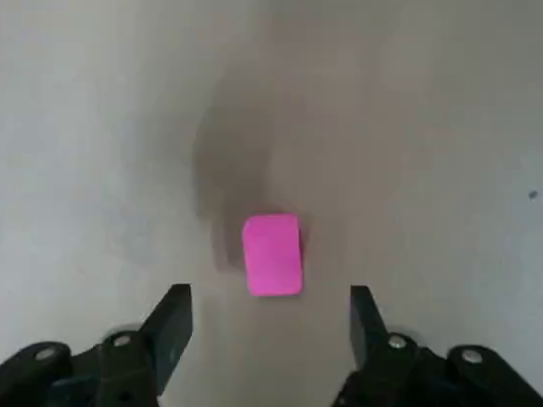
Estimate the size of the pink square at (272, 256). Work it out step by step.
Actual size ≈ 3.5 cm
Edges: (269, 215), (275, 295)
Size in pixels = √((275 − 269)² + (295 − 215)²) = 80 px
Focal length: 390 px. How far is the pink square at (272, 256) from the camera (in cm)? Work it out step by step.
Depth = focal length × actual size / size in pixels = 390 × 3.5 / 80 = 17.1 cm
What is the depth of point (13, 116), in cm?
16.1
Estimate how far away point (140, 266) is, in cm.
17.8
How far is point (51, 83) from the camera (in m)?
0.157
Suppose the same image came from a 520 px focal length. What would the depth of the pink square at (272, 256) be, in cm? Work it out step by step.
Depth = focal length × actual size / size in pixels = 520 × 3.5 / 80 = 22.8 cm
